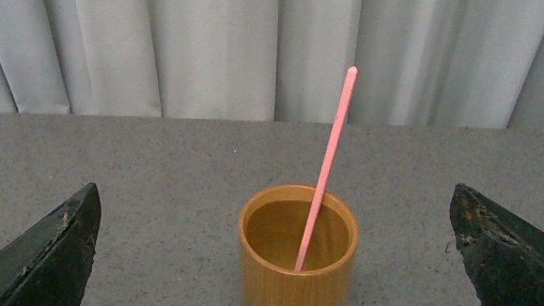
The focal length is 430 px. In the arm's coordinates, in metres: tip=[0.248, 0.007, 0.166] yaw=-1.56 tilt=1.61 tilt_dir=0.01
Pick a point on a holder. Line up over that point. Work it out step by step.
Holder: at (298, 288)
Going straight down, the gripper lands: below the picture
Gap right in the picture ≈ 0.029 m
Gap up in the picture ≈ 0.106 m
Picture right, in the arm's axes = (cos(yaw), sin(yaw)) = (cos(-1.56), sin(-1.56)) = (0.011, -1.000)
Picture up, in the arm's axes = (-sin(yaw), cos(yaw)) = (1.000, 0.011)
Move = gap right × picture right + gap up × picture up = 0.029 × (0.011, -1.000) + 0.106 × (1.000, 0.011) = (0.106, -0.028) m
Goal = tip + move = (0.248, 0.007) + (0.106, -0.028) = (0.354, -0.021) m
Length of the move = √(0.106² + (-0.028)²) = 0.110 m
Lined up to begin with (within 0.02 m)? 0.110 ≥ 0.02, so no
